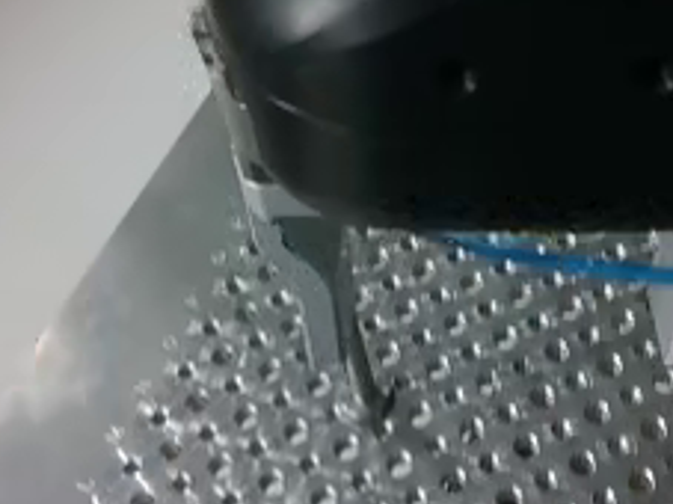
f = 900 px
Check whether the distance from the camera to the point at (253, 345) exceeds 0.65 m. No
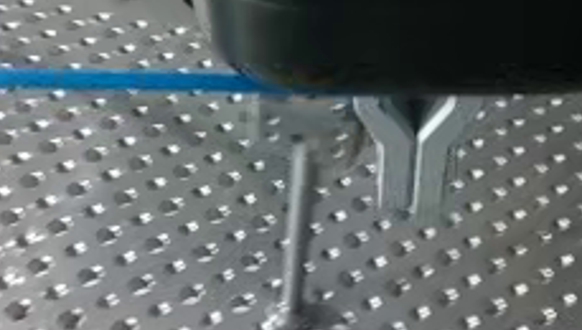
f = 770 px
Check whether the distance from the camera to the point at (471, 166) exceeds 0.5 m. No
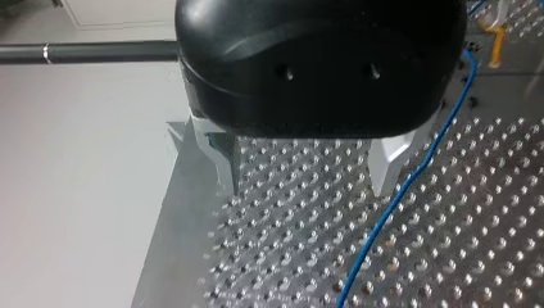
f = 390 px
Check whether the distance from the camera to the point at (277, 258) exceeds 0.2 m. Yes
